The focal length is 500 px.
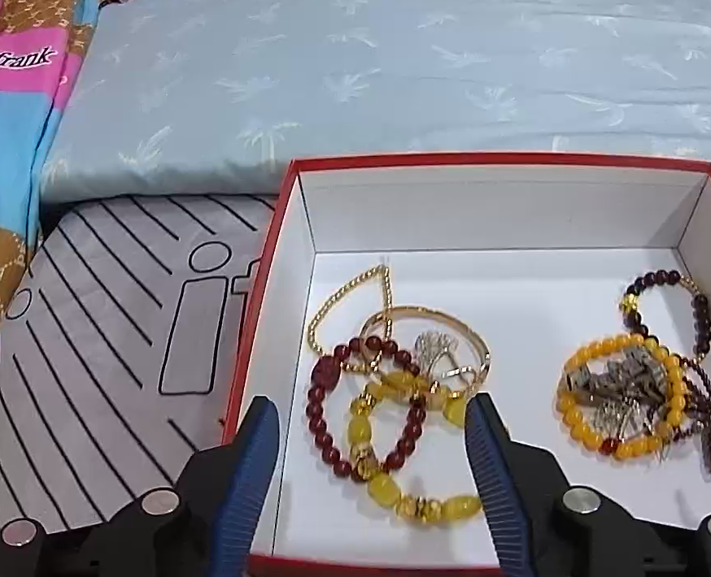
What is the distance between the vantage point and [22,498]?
19.3cm

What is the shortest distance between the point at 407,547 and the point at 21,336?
0.836 feet

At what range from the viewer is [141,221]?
0.319 m

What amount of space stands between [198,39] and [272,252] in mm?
352

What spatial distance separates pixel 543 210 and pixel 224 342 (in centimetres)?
17.9

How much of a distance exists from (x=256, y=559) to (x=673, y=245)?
276mm

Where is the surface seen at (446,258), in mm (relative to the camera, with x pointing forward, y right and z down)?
(272, 50, -16)

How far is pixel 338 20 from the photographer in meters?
0.433

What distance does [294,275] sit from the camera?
0.774ft

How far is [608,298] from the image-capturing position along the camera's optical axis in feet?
0.796

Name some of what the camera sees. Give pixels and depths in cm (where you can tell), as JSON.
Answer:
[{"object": "yellow bead bracelet", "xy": [368, 446]}, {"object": "dark red bead bracelet", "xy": [322, 384]}, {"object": "light blue quilt", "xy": [450, 48], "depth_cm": 37.6}, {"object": "orange-yellow bead bracelet", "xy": [592, 353]}, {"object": "dark purple bead bracelet", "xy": [698, 308]}]

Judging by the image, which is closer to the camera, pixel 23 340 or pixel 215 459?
pixel 215 459

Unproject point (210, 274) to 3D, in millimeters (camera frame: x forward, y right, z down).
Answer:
(281, -84, -8)

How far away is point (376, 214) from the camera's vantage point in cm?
25.9

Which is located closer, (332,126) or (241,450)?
(241,450)

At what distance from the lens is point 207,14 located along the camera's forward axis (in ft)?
1.616

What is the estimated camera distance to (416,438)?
204 millimetres

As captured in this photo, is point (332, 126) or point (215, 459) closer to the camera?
point (215, 459)
